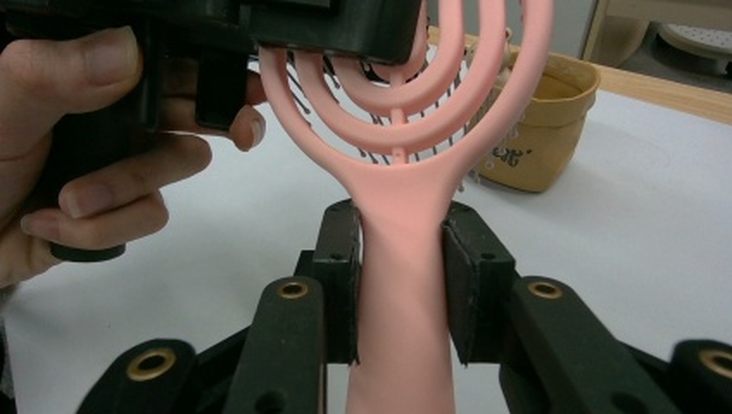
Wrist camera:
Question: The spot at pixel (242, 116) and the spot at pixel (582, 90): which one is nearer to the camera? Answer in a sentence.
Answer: The spot at pixel (242, 116) is closer.

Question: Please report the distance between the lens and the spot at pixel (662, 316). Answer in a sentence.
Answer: That's 7.8in.

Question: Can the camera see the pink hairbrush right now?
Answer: Yes.

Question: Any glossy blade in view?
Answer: No.

